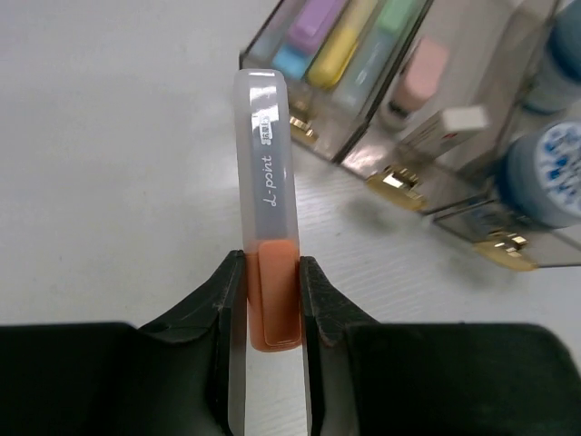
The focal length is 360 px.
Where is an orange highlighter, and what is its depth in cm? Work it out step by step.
Position in the image: (260, 102)
Edge pixels: (258, 70), (278, 350)
Size in the image = sqrt((278 - 258)^2 + (350 - 70)^2) = 281 px
Actual size ≈ 12.0 cm
Depth = focal length * actual size / size in the image = 360 * 12.0 / 281 = 15.4 cm
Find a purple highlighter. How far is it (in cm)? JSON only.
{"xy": [310, 29], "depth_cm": 23.3}
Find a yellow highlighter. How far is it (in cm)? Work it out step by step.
Position in the image: (325, 72)
Edge pixels: (331, 34), (355, 49)
Size in the image = sqrt((355 - 331)^2 + (49 - 34)^2) = 28 px
Actual size ≈ 2.0 cm
Depth = focal length * actual size / size in the image = 360 * 2.0 / 28 = 25.7 cm
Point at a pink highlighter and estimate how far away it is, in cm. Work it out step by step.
Position in the image: (418, 84)
Edge pixels: (400, 78), (432, 96)
Size in the image = sqrt((432 - 400)^2 + (96 - 78)^2) = 37 px
Actual size ≈ 2.4 cm
Depth = focal length * actual size / size in the image = 360 * 2.4 / 37 = 23.4 cm
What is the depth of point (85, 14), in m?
0.250
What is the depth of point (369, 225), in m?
0.255
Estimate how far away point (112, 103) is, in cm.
24.1
